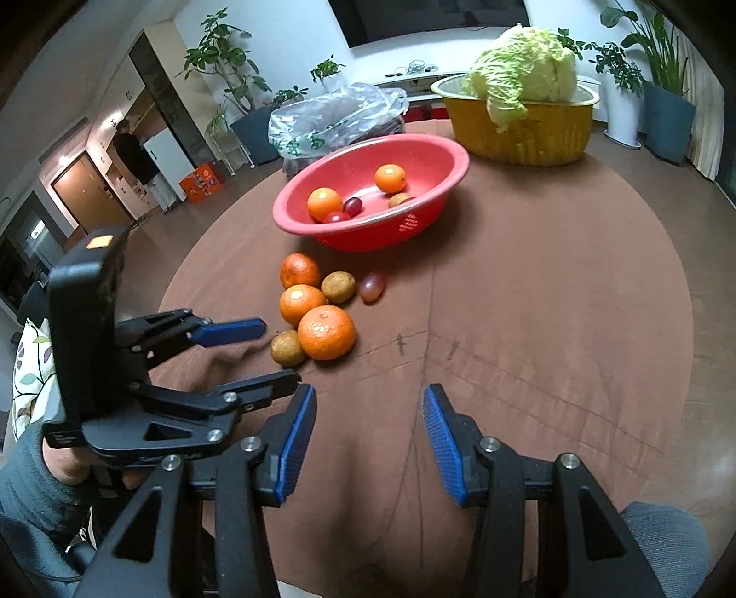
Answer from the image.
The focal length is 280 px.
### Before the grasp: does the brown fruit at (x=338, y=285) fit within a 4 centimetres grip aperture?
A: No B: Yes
B

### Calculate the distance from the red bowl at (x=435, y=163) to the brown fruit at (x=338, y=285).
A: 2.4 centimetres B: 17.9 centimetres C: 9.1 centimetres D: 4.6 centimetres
B

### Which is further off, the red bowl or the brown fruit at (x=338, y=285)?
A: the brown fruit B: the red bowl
B

